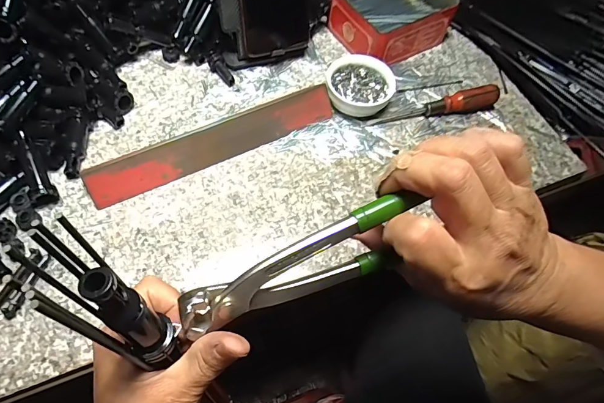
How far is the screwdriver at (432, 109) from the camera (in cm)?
41.3
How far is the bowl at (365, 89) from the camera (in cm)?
41.6
